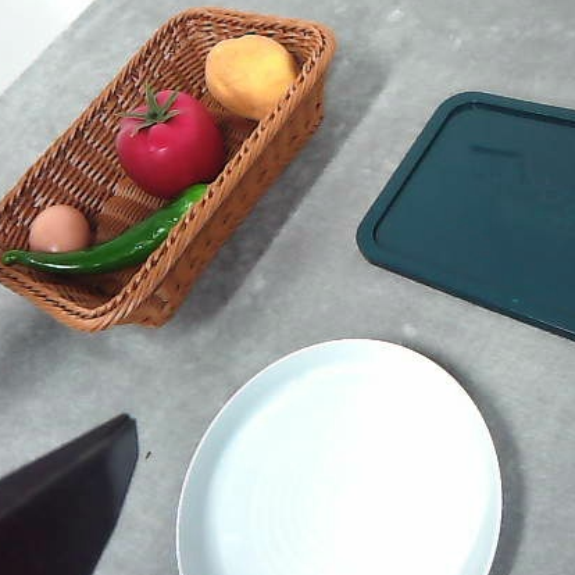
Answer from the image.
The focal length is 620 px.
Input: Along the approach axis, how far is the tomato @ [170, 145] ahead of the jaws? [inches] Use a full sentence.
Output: Only counting the approach direction, the tomato @ [170, 145] is forward of the fingertip plane by 14.0 in.
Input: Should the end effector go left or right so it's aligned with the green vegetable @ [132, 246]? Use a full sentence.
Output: To grasp the green vegetable @ [132, 246], the jaws have to slide left.
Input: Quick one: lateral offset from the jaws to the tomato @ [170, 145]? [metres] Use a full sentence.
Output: Compared with the fingertips, the tomato @ [170, 145] sits off to the side by 0.143 m to the left.
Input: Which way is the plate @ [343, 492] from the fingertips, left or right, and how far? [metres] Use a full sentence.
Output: With respect to the gripper tips, the lateral displacement of the plate @ [343, 492] is 0.014 m to the left.
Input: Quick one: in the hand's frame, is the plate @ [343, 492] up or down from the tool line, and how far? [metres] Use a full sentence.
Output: In the tool frame, the vertical correction needed to align with the plate @ [343, 492] is 0.164 m down.
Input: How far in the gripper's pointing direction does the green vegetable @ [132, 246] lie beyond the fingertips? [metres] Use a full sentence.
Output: Projected onto the approach axis, the distance from the fingertips to the green vegetable @ [132, 246] comes to 0.337 m.
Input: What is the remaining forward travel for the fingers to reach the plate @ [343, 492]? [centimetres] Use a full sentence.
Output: The approach depth from the fingertips to the plate @ [343, 492] is about 18.0 cm.
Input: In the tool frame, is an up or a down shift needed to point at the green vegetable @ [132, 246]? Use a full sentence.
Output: In gripper coordinates, the vertical direction toward the green vegetable @ [132, 246] is down.
